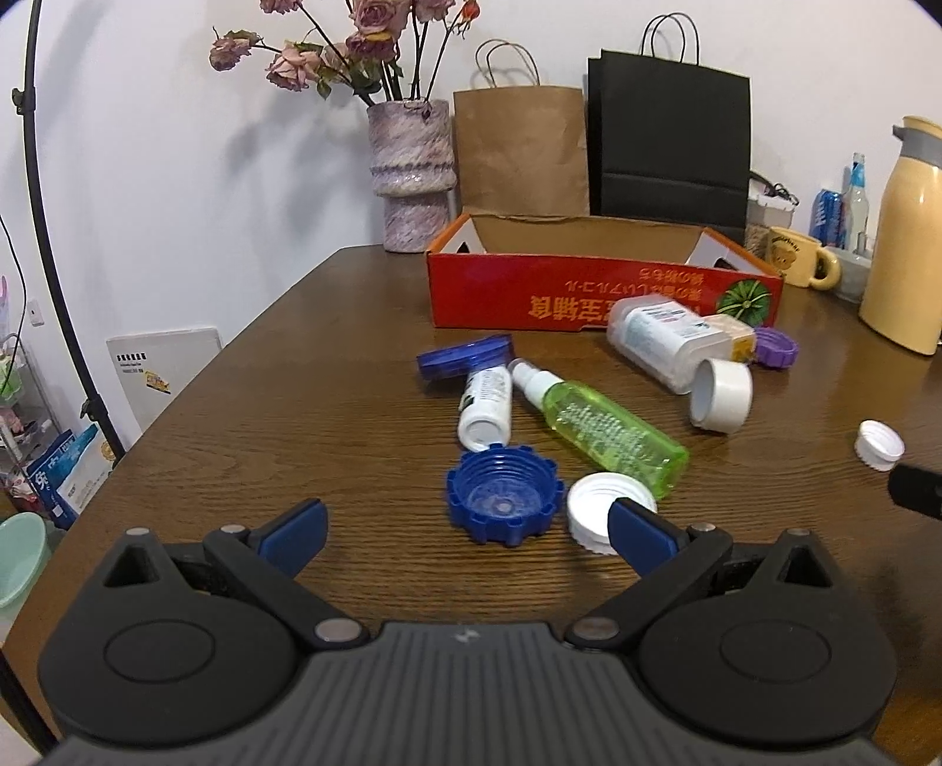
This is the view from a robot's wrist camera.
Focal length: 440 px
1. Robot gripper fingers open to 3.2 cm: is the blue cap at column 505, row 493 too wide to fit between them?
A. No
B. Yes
B
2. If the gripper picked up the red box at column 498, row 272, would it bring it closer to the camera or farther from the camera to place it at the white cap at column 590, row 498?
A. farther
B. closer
B
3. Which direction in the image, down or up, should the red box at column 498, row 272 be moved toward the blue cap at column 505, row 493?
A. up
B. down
B
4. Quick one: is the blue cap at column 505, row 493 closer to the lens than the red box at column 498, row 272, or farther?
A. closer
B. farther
A
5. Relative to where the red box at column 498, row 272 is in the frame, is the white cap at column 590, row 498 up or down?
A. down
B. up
A
